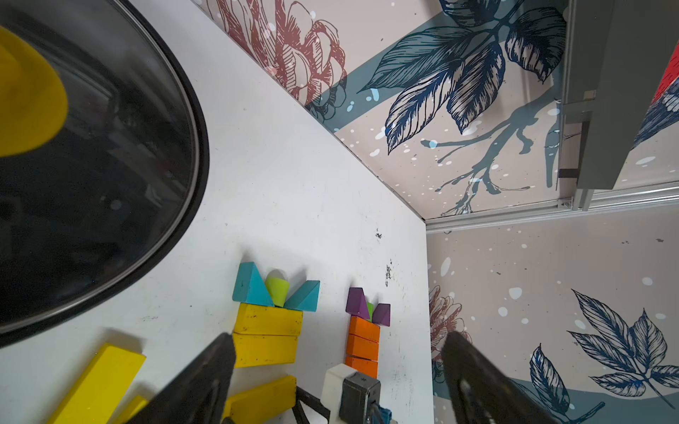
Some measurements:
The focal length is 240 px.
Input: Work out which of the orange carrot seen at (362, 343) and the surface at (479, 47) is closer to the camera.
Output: The surface at (479, 47)
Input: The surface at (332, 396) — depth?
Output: 222mm
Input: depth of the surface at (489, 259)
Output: 760mm
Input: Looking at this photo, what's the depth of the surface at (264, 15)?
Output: 334mm
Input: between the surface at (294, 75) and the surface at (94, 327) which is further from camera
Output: The surface at (294, 75)
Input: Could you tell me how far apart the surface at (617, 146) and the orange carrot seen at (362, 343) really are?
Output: 428mm
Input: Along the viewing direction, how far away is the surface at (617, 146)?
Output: 257mm
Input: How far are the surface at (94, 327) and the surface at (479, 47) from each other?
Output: 537mm
